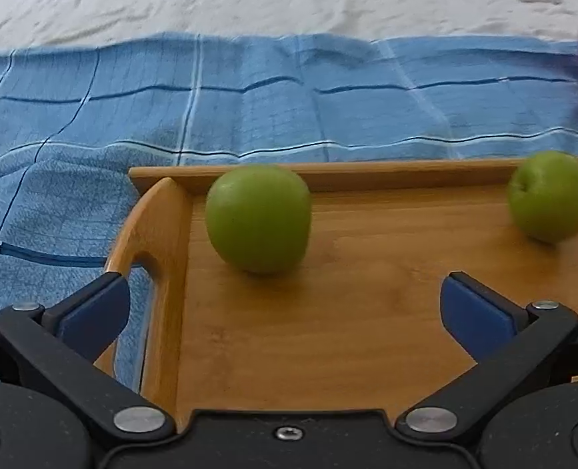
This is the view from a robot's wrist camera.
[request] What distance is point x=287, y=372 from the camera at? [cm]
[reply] 23.4
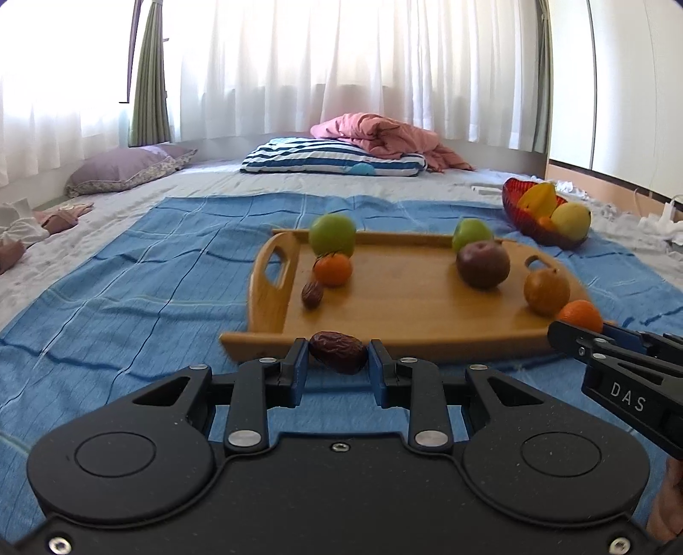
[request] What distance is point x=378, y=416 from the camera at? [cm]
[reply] 18.6
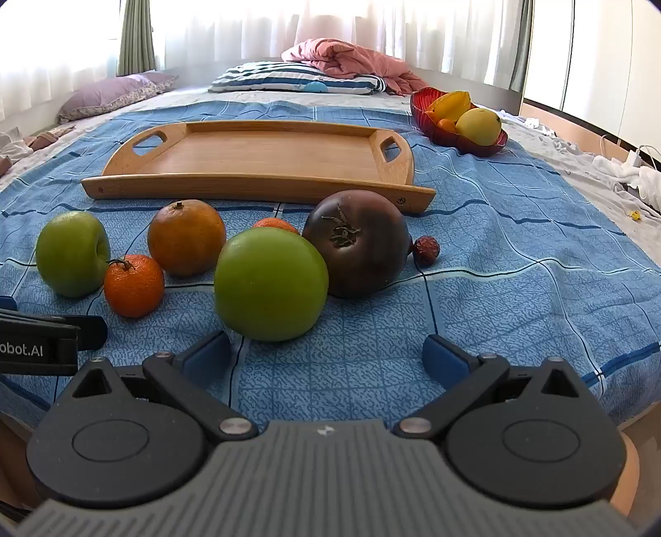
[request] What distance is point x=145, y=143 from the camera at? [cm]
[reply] 38.7
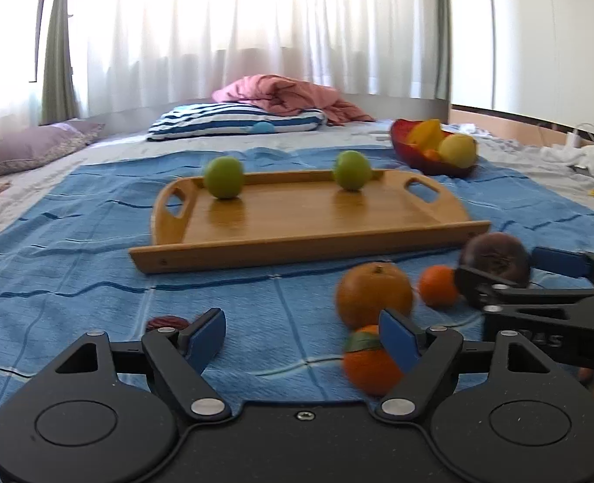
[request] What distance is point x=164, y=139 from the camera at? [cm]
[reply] 113.8
